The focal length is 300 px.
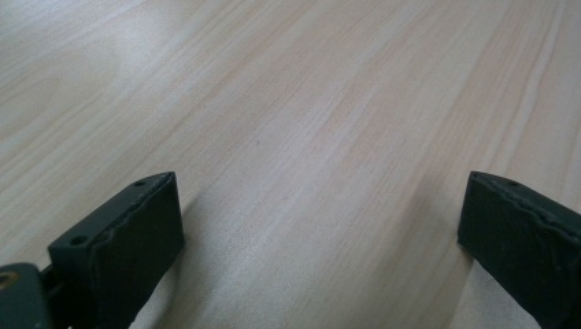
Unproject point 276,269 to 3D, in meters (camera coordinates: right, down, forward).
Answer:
(-0.005, 0.034, 0.096)

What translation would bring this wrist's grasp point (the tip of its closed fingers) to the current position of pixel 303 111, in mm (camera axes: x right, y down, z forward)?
(-4, -30, 11)

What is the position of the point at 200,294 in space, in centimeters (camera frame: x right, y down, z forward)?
(-2.8, 4.1, 9.3)

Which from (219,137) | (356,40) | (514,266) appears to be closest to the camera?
(514,266)

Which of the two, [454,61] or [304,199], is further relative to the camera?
[454,61]

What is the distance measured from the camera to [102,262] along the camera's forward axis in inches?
2.21

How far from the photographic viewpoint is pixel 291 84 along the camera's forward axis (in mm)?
131

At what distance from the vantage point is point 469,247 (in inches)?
3.64

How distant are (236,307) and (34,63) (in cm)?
14.4

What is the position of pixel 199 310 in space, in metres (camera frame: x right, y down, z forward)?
(-0.028, 0.045, 0.091)

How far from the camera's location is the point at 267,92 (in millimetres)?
129

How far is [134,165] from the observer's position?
0.373ft

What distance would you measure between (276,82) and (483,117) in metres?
0.089

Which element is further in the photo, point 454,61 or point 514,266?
point 454,61

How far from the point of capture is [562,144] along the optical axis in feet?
0.384

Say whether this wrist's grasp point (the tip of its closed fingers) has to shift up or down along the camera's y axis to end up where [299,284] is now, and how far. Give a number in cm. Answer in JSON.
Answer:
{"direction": "down", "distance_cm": 3.1}

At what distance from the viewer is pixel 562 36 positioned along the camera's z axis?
0.472 feet

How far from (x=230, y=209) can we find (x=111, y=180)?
0.047m

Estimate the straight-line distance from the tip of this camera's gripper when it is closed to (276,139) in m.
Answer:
0.024

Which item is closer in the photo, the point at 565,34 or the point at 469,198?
the point at 469,198

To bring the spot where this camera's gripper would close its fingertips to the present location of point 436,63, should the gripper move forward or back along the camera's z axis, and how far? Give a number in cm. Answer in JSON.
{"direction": "forward", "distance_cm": 2.3}

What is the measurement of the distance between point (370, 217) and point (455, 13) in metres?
0.121

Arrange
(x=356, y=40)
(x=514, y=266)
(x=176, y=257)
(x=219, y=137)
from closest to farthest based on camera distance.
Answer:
(x=514, y=266), (x=176, y=257), (x=219, y=137), (x=356, y=40)

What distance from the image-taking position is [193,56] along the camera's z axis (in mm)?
139

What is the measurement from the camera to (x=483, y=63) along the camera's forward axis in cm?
13.7

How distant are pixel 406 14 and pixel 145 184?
0.147 metres

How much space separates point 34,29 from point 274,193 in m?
0.150
